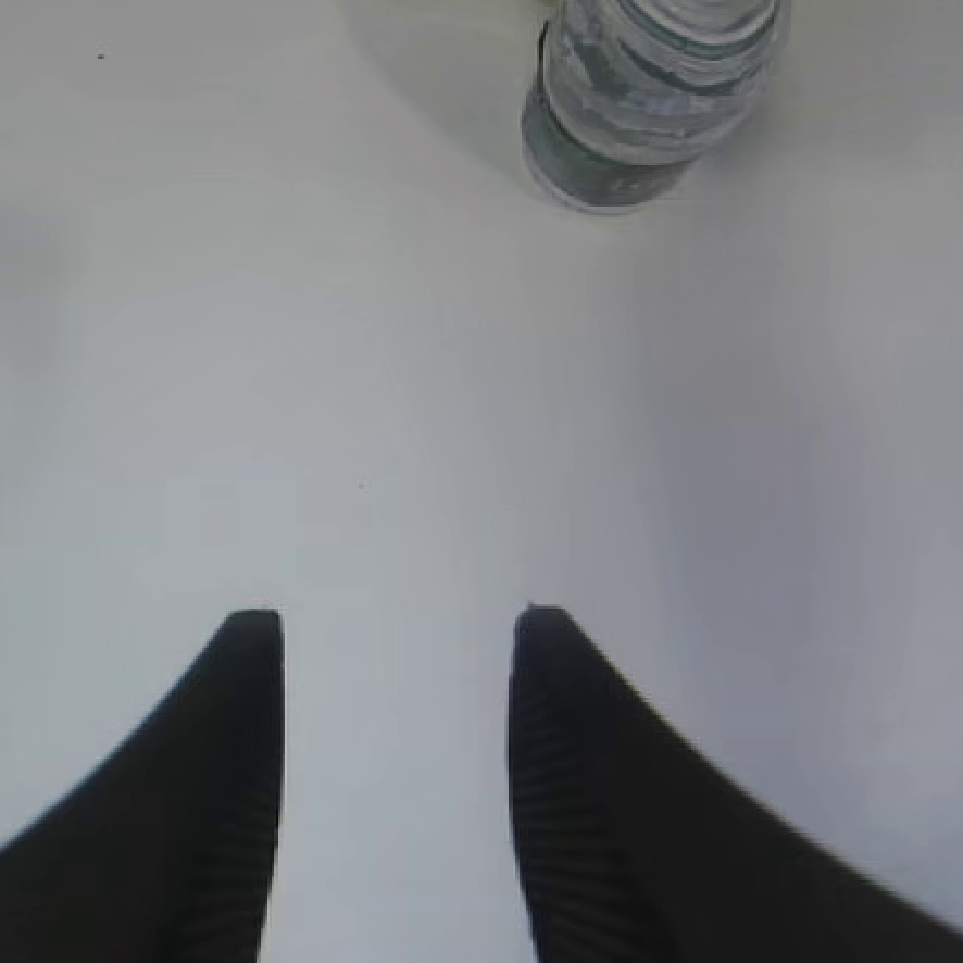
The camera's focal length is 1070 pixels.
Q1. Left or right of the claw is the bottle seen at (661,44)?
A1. I'm going with right.

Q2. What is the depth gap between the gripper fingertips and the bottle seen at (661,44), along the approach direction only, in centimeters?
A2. The bottle seen at (661,44) is 16.5 centimeters ahead.

